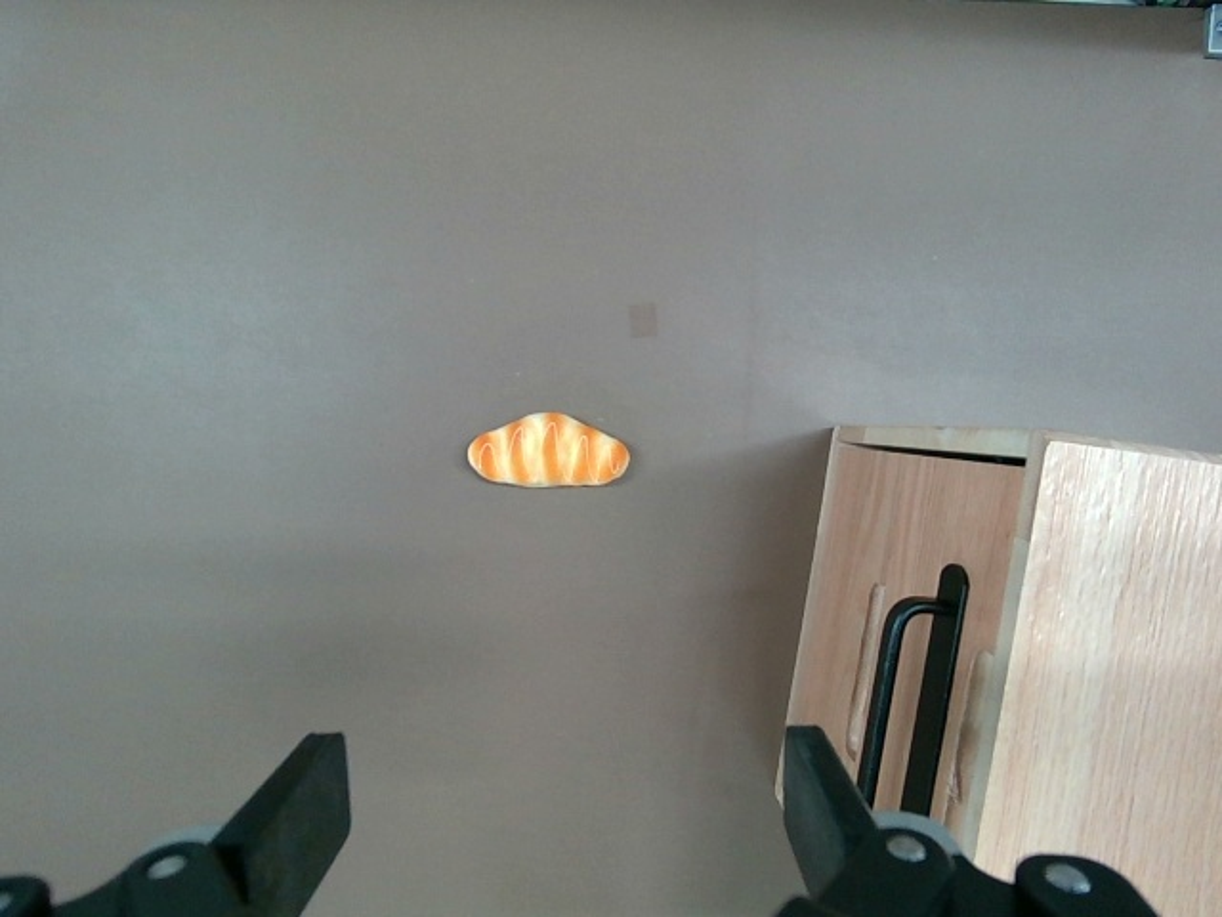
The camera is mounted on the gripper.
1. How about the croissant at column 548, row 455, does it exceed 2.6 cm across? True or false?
true
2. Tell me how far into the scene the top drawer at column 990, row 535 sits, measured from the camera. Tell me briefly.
37 cm.
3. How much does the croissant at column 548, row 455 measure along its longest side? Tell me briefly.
About 13 cm, I think.
